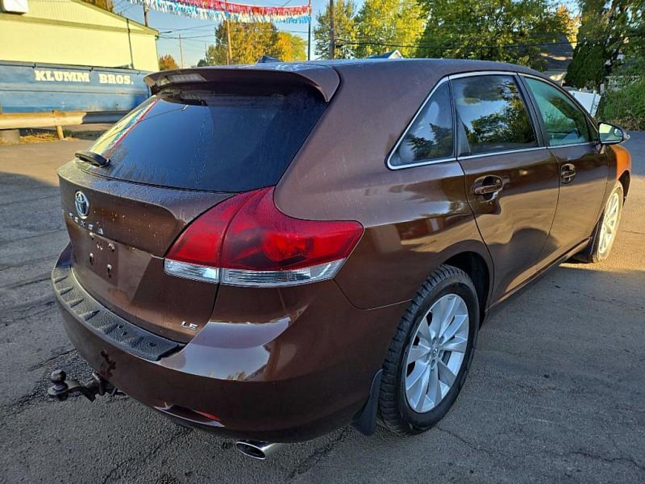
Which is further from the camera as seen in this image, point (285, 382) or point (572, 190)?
point (572, 190)

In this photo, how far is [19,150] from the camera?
1155 cm

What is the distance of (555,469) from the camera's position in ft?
6.72

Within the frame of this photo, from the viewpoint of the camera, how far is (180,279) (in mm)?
1639

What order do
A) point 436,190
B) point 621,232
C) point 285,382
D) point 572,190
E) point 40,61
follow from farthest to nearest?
point 40,61, point 621,232, point 572,190, point 436,190, point 285,382

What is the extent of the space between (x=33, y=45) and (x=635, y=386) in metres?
21.8

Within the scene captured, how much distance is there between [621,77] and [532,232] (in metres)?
25.2

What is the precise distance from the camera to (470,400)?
2.52 metres

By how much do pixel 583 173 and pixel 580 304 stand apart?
1048 millimetres

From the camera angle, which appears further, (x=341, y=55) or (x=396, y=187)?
(x=341, y=55)

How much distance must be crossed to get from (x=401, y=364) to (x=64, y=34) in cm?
2187

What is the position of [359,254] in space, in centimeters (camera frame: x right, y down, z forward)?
(14, 4, 167)

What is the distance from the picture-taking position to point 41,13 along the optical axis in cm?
1789

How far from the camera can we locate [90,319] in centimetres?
195

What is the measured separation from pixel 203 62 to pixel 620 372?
2991 inches

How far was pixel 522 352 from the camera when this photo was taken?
297 cm

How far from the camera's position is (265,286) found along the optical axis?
1534 millimetres

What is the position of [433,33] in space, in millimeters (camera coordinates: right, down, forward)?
(7712, -14447, 32000)

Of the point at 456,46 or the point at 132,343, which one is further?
the point at 456,46

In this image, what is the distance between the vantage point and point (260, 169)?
64.6 inches

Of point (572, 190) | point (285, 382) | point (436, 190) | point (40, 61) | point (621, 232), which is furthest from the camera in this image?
point (40, 61)

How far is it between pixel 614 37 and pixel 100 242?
100 feet

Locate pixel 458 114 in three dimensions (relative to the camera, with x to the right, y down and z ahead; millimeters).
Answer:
(683, -642, 2320)
